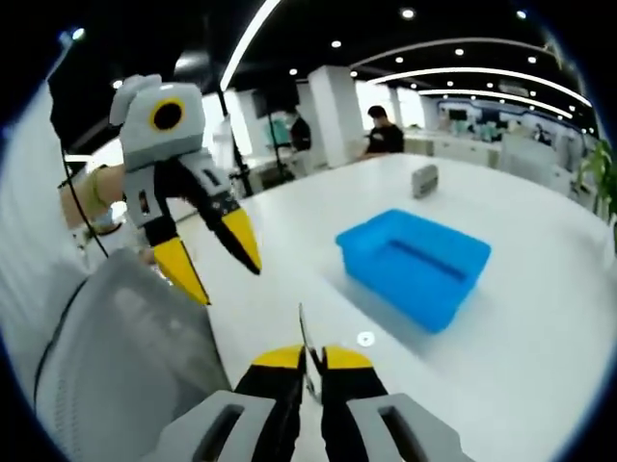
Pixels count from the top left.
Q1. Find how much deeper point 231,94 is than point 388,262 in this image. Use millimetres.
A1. 2787 mm

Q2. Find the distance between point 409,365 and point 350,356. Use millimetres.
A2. 106 mm

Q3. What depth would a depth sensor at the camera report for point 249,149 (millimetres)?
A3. 3738 mm

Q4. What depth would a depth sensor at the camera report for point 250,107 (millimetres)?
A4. 3363 mm

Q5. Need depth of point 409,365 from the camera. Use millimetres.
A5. 147 mm

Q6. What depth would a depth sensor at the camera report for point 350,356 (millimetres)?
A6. 89 mm

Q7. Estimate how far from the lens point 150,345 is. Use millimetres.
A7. 147 mm

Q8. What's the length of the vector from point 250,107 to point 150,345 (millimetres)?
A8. 4511 mm

